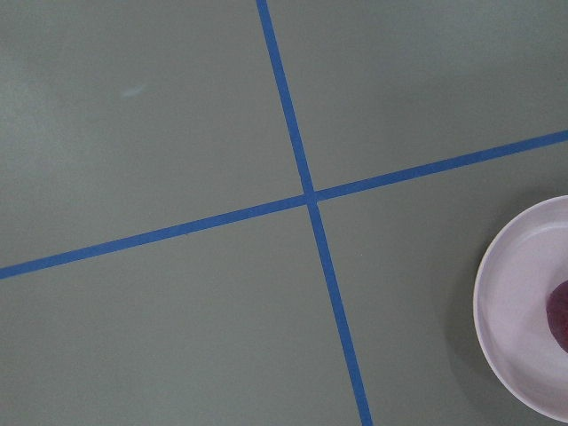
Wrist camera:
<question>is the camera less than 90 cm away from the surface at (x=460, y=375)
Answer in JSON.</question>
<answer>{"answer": true}</answer>
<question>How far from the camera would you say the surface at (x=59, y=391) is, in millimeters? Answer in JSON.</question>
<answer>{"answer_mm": 390}</answer>
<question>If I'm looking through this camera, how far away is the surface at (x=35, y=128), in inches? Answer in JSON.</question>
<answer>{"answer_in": 16.0}</answer>
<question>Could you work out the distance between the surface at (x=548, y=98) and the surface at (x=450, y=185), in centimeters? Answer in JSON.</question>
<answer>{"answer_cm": 12.9}</answer>
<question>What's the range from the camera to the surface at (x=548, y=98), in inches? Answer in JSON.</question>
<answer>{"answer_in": 15.7}</answer>
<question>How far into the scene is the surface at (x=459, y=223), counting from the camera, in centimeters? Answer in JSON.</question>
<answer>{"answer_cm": 39.4}</answer>
